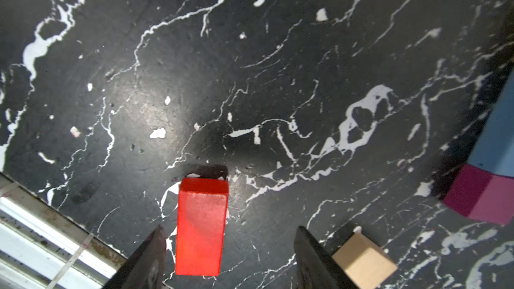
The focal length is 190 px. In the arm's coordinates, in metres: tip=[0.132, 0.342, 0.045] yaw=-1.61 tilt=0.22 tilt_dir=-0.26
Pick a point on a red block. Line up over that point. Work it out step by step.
Red block: pixel (202, 193)
Where the gripper would land: (231, 208)
Error right in the image ≈ -0.016 m
Error up in the image ≈ 0.010 m
Image right, in the arm's axes = (cos(yaw), sin(yaw)) = (cos(-1.61), sin(-1.61)) = (-0.039, -0.999)
Image up, in the arm's axes = (-sin(yaw), cos(yaw)) = (0.999, -0.039)
Move = error right * image right + error up * image up = -0.016 * (-0.039, -0.999) + 0.010 * (0.999, -0.039) = (0.011, 0.016) m
New position = tip + move = (0.132, 0.342) + (0.011, 0.016) = (0.143, 0.358) m
Length of the move = sqrt(0.011^2 + 0.016^2) = 0.019 m
Already lined up (within 0.02 m)? 0.019 < 0.02, so yes
